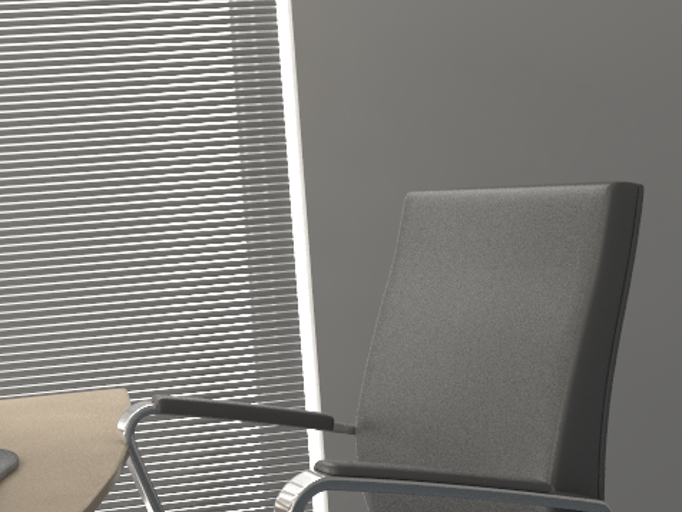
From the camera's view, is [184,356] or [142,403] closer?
[142,403]

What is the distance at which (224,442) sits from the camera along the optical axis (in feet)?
10.4

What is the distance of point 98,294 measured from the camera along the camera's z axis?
121 inches

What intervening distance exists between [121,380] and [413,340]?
145cm

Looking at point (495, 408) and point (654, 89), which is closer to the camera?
point (495, 408)

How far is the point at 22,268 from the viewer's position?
3.03 m

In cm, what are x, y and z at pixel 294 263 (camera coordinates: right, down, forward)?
(-12, 2, 318)

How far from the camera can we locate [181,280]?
3.12 metres

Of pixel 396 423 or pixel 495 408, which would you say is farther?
pixel 396 423

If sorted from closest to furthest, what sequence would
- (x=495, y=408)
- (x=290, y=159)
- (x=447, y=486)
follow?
1. (x=447, y=486)
2. (x=495, y=408)
3. (x=290, y=159)

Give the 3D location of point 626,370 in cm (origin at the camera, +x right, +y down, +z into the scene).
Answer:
(73, 29, 332)

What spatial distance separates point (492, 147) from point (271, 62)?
1.95ft

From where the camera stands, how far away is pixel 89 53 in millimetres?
3034

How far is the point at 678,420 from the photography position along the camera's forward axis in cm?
336

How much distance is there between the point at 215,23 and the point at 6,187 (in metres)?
0.65

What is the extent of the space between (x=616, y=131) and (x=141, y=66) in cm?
122

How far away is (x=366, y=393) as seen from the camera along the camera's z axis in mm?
1875

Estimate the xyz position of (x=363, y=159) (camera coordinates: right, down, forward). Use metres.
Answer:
(0.05, -0.24, 3.14)

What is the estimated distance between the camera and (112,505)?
10.2ft

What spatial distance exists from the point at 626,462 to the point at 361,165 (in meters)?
1.03

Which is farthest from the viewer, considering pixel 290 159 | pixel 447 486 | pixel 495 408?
pixel 290 159

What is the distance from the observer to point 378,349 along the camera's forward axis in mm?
1872

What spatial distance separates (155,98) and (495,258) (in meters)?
1.59
